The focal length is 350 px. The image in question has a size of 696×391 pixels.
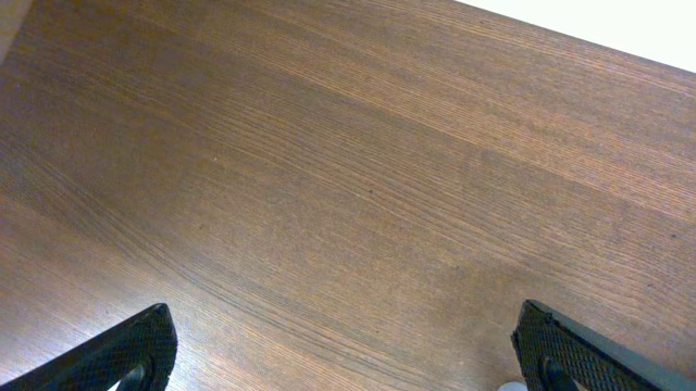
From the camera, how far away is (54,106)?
460 mm

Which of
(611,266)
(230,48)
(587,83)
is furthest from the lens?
(230,48)

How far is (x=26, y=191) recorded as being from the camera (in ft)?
1.473

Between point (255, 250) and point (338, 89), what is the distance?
0.682 ft

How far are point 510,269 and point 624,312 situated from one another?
11.2 cm

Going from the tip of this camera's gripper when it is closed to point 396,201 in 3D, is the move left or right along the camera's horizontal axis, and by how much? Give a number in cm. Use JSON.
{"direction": "right", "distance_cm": 5.2}

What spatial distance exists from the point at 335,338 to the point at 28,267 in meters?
0.395

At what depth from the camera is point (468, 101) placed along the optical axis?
0.387 meters

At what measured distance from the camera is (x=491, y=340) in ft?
1.160

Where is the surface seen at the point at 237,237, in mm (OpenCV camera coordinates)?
(-128, 47, 403)

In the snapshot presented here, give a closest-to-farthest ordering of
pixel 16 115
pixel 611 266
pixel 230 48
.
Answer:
pixel 611 266
pixel 230 48
pixel 16 115

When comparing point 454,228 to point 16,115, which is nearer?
point 454,228

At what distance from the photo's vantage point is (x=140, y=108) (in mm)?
442

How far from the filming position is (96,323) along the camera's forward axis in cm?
41.5

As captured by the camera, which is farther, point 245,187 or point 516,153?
point 245,187

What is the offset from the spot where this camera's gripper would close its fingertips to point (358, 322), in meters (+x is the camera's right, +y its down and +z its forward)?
(0.010, 0.099, 0.278)

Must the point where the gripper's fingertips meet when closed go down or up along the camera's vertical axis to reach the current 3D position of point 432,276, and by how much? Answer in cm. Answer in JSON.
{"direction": "down", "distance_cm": 5.0}

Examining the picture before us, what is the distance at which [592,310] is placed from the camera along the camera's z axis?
34.4 cm

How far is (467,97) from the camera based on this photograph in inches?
15.29

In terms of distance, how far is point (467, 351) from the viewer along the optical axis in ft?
1.166

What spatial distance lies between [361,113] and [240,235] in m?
0.195

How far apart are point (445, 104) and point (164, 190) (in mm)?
343

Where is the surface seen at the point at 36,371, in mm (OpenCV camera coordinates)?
(-55, 31, 61)

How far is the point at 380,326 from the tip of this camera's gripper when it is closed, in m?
0.295

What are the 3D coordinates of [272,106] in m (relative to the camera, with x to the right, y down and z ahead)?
(-0.091, -0.106, 0.418)

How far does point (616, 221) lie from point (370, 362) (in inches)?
11.35

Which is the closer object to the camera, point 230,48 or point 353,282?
point 353,282
